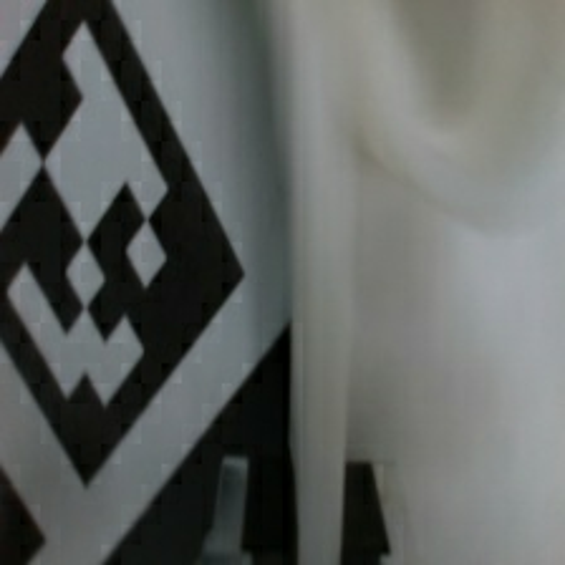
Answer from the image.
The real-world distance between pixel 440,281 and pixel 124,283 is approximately 6.5 cm.
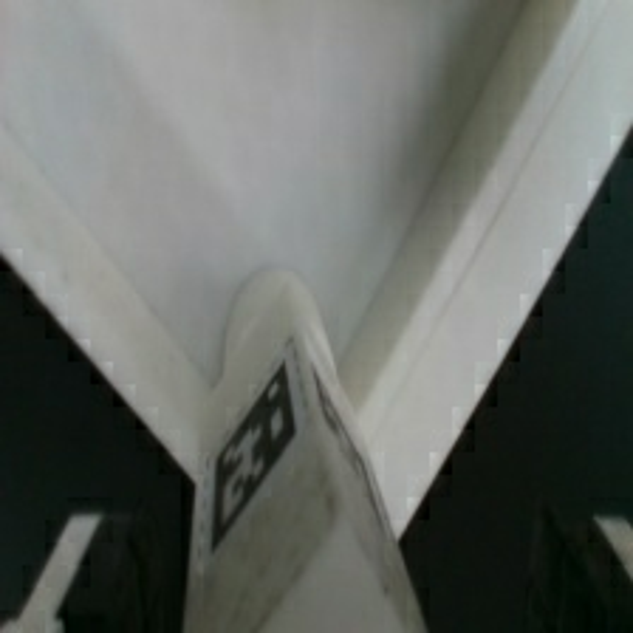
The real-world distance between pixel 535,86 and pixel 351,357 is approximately 7.0 cm.
